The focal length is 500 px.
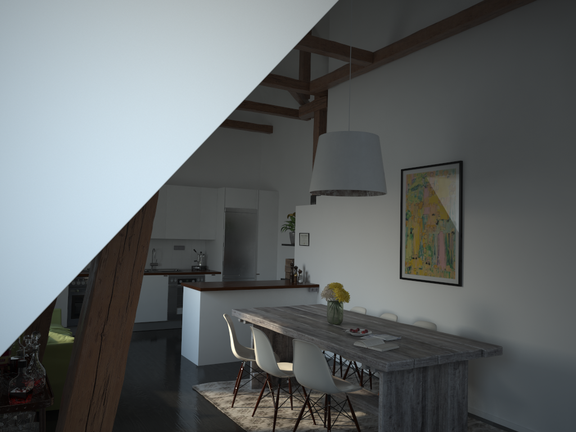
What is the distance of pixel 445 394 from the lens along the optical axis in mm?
3653

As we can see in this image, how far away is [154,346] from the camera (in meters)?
6.83

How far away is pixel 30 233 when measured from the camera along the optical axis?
1.03 metres

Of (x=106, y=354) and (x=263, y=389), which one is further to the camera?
(x=263, y=389)

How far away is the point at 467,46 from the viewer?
472 centimetres

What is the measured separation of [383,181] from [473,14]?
5.47 feet

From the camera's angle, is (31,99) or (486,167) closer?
(31,99)

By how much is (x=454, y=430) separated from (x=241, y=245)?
18.0 feet

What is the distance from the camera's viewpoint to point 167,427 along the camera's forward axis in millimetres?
3995

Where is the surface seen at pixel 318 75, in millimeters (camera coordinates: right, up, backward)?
(491, 2288, -8131)

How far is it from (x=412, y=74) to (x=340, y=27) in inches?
65.3

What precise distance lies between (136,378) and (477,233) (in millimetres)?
3756

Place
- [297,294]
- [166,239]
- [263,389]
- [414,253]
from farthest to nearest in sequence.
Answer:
[166,239] > [297,294] > [414,253] > [263,389]

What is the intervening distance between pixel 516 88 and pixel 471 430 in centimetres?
288

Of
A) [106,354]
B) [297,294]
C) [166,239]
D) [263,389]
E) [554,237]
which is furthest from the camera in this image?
[166,239]

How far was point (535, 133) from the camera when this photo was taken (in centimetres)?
409

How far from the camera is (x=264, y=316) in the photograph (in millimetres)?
4723

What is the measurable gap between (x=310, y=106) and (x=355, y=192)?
2705mm

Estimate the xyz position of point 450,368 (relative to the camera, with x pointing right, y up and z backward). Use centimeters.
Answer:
(120, -113, -368)

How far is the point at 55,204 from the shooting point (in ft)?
3.46

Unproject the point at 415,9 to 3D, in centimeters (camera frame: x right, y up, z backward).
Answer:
(137, 221, -534)

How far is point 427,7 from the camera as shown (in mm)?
5202

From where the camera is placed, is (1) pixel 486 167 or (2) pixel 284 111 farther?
(2) pixel 284 111
